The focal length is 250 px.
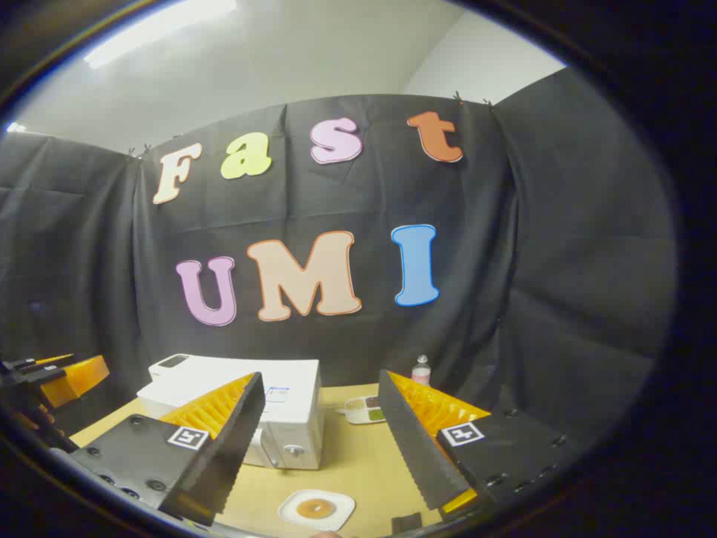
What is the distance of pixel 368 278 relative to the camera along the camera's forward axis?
30.96 inches

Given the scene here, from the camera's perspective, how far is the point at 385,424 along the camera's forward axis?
1.832ft

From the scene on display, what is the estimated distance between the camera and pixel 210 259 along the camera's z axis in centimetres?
75.5

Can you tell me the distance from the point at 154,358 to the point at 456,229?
4.776 feet

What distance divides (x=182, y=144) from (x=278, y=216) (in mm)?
698

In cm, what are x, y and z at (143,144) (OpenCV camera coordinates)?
(-106.6, -77.1, 67.5)

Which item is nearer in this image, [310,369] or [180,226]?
[310,369]

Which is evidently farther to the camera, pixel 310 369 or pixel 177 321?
pixel 177 321

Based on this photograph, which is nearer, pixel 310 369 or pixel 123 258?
pixel 310 369

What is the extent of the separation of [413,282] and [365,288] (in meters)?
0.164

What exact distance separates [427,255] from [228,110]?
1164 millimetres

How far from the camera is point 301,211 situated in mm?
773

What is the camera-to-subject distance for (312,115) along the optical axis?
780mm

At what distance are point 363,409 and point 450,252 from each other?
659mm

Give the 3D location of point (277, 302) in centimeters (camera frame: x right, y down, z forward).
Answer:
(-27.5, 13.0, 77.3)

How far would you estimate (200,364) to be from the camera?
20.28 inches

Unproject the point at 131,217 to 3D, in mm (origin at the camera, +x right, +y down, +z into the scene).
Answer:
(-1083, -303, 730)

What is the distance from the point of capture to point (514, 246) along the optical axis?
73.9 centimetres

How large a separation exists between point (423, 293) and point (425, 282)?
4.4 cm

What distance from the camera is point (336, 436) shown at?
50.9 cm

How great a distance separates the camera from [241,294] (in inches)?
30.06
